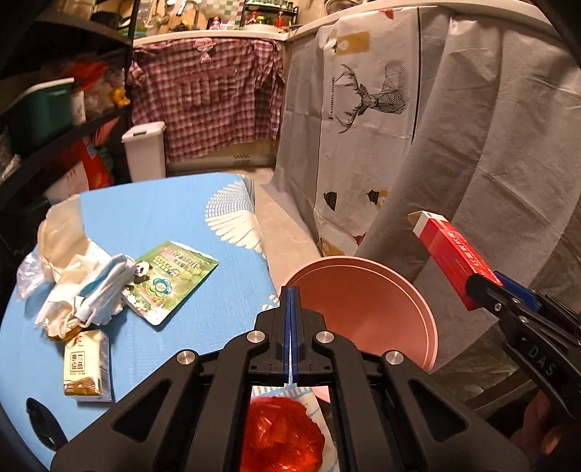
Where along the depth axis is the surface at (470, 313), counting from the camera?
10.1 in, roughly.
Measure the surface at (273, 200) to the surface at (173, 245), straight line.
Close to 30.8 in.
What is the depth value of the surface at (418, 261)?
Around 15.0 in.
how far away is the surface at (173, 245) from the camera in this shot
It's 11.1 in away.
Can you tell if the surface at (287, 70) is more than 30 in away from the camera? Yes or no?
Yes.
So how far away from us is the surface at (273, 200) in this picture?
Its depth is about 40.9 in.
The surface at (299, 64) closer than 20 in to the lens? Yes or no?
No.
